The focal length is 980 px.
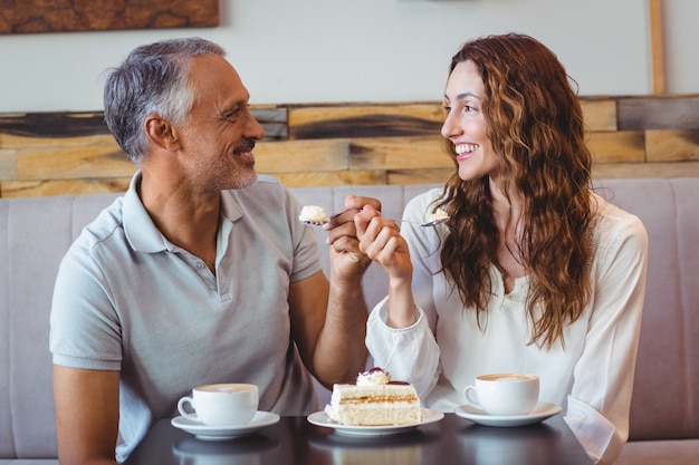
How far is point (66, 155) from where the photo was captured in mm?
2508

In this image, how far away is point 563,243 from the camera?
173cm

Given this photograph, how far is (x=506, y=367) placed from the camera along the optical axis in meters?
1.74

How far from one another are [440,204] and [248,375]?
1.59ft

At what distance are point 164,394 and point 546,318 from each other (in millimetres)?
667

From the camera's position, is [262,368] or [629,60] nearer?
[262,368]

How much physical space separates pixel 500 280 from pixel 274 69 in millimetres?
1014

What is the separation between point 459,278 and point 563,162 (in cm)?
29

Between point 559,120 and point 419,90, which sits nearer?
point 559,120

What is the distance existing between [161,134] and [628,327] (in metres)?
0.88

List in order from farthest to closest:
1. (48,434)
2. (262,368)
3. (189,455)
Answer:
(48,434)
(262,368)
(189,455)

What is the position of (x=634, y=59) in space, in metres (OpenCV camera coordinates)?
(0.73, -0.44, 2.51)

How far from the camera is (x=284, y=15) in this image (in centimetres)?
253

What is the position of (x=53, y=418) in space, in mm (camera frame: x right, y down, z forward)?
(-677, 426, 2240)

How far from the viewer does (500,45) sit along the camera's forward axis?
1.78 metres

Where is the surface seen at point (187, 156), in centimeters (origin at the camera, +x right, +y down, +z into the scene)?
(-29, -13, 173)

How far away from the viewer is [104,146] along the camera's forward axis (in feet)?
8.21

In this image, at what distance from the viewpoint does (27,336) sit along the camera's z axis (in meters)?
2.25

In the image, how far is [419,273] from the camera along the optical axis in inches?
73.0

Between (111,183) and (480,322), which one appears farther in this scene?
(111,183)

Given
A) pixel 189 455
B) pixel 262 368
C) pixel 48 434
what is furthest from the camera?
pixel 48 434

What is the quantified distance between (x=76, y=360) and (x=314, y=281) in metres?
0.48

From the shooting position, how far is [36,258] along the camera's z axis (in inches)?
89.4
